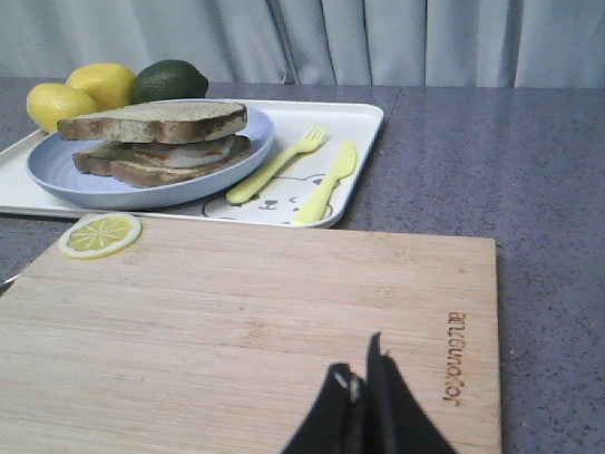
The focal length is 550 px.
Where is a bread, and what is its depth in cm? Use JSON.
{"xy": [172, 121], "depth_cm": 45.1}
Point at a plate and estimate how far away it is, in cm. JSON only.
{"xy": [50, 165], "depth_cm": 51.3}
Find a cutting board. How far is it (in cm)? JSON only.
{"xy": [164, 363], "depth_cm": 31.1}
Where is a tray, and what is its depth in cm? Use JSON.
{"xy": [350, 121], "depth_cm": 61.6}
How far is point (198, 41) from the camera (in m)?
0.742
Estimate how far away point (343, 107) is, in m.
0.630
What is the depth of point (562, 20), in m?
0.632
